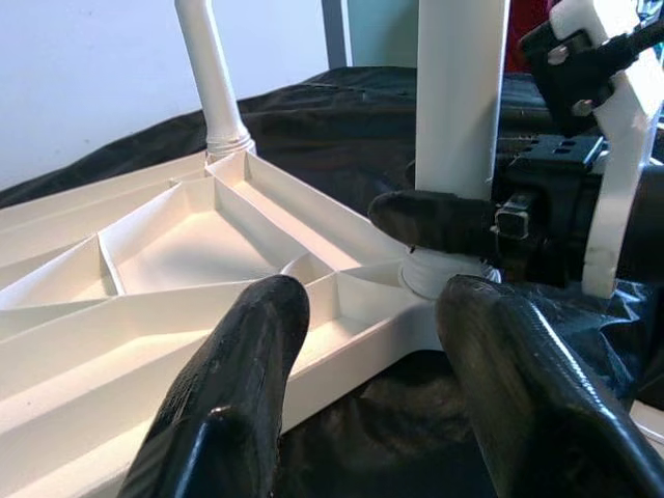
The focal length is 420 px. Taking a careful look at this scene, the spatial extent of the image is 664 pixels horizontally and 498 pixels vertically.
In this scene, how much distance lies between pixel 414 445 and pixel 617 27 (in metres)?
0.164

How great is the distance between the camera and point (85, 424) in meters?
0.168

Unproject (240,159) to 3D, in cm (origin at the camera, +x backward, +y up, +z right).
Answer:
(-40.7, 8.5, -9.1)

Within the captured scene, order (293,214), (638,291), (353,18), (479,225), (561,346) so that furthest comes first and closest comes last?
1. (353,18)
2. (293,214)
3. (638,291)
4. (479,225)
5. (561,346)

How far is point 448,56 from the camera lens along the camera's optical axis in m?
0.154

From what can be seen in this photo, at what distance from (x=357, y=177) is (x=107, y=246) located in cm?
22.1

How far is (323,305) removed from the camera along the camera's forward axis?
222 mm

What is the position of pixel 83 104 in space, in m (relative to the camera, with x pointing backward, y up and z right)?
(-0.552, 0.188, -0.329)

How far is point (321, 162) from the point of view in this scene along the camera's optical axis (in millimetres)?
454

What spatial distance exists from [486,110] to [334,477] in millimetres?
155

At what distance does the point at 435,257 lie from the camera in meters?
0.188

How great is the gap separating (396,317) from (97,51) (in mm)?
569

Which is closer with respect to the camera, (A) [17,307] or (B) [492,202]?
(B) [492,202]

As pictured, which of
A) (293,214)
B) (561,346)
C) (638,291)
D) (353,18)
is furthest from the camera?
(353,18)

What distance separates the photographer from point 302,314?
9.6cm

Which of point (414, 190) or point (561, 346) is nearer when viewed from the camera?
point (561, 346)

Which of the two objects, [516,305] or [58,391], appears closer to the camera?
[516,305]

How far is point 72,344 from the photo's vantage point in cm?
21.2

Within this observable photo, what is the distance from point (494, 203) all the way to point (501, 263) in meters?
0.024

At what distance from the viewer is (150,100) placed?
611 millimetres

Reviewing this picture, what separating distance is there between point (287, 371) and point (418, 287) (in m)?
0.124

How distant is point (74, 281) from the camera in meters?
0.266

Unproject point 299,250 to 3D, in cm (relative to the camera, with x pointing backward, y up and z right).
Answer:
(-25.6, -0.1, -2.2)
